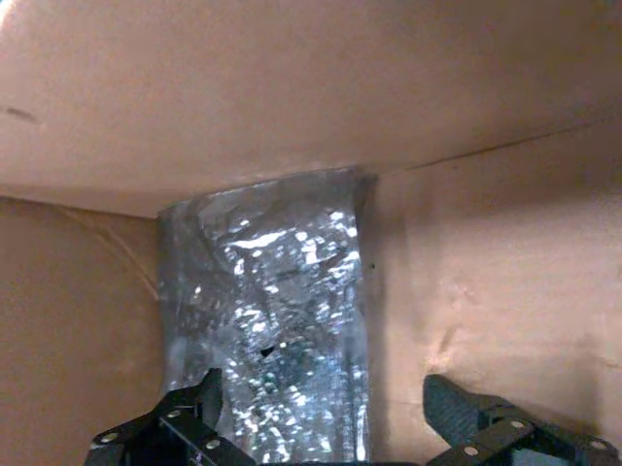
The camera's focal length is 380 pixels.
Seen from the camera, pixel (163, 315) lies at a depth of 25 cm.
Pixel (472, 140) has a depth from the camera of 15 cm.
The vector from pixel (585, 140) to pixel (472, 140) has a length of 4 cm.
